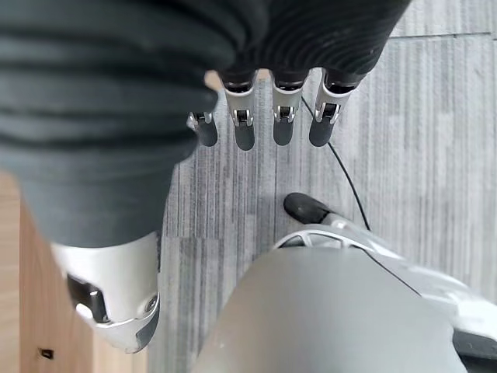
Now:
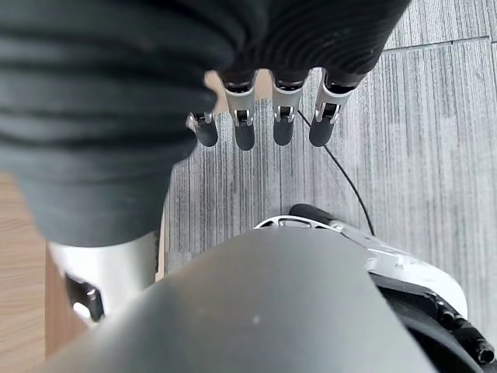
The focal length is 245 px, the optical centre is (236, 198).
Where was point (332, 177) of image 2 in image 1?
[329, 167]
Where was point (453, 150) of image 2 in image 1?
[449, 146]
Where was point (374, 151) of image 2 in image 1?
[372, 142]
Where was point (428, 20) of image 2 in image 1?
[433, 10]
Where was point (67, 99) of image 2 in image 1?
on the gripper
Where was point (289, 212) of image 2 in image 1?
[283, 201]
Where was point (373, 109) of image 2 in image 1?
[374, 99]
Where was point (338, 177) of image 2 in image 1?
[335, 167]
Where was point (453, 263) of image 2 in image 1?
[439, 258]
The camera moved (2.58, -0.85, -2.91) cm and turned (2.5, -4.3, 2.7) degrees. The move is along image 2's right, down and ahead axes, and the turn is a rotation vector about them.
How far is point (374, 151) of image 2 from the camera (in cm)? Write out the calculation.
Same point in image 1: (372, 142)
Lens distortion: small
With the camera's turn undone = (372, 142) rotated by (-2.5, 4.3, -2.7) degrees = (393, 144)
Disparity in x = 393 - 374 = 19 px
Pixels from centre = 393 - 236 = 157 px
Depth = (focal length * move right - pixels from centre * move ahead) / disparity = (245 * 2.58 - 157 * (-2.91)) / 19 = (632.1 - (-456.87)) / 19 = 1088.97 / 19 = 57.3 cm
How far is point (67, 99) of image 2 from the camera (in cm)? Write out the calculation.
Same point in image 1: it moves with the camera, so can't triangulate
Depth ~ 4.0 cm
